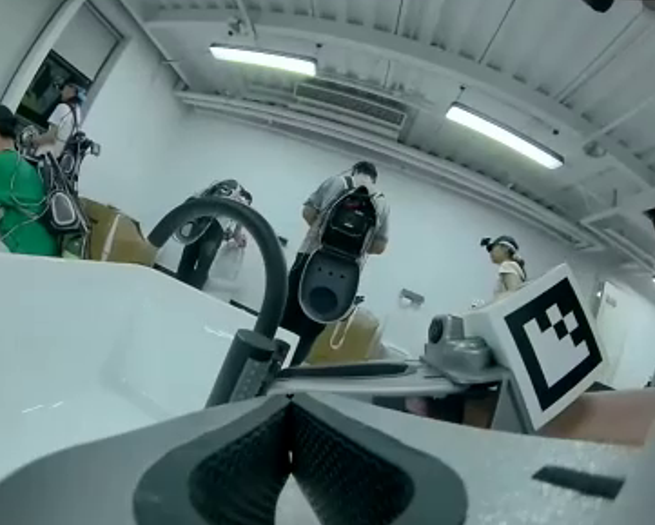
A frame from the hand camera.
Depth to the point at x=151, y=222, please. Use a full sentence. The camera is separated from the point at x=151, y=222 by 3.6m.
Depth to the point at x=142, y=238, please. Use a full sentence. The camera is separated from the point at x=142, y=238 by 2.4m.
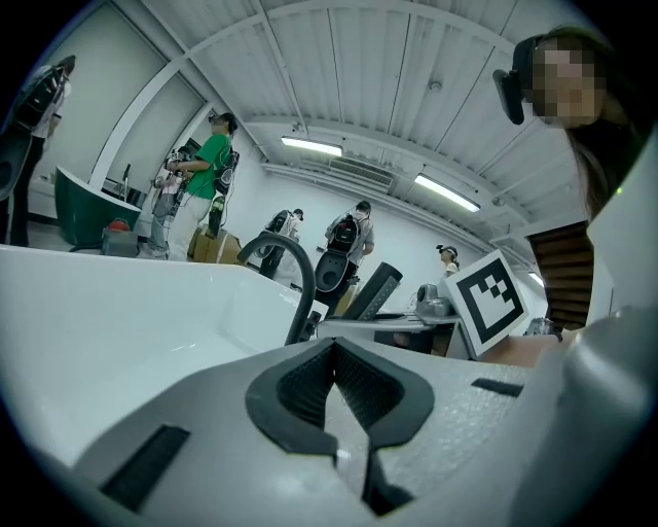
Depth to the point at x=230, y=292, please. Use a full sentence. The camera is separated from the point at x=230, y=292 by 1.0m.
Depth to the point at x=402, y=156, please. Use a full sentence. The camera is separated from the point at x=402, y=156 by 2.2m.
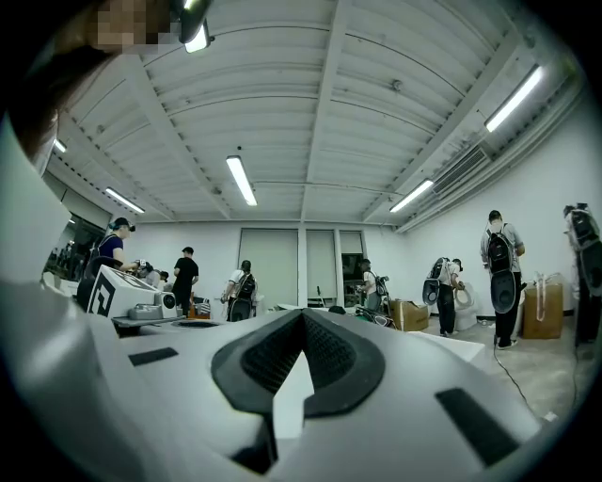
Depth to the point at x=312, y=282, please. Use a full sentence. The camera is separated from the point at x=312, y=282 by 3.7m.
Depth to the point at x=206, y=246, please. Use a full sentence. The camera is separated from the point at x=206, y=246 by 3.5m.
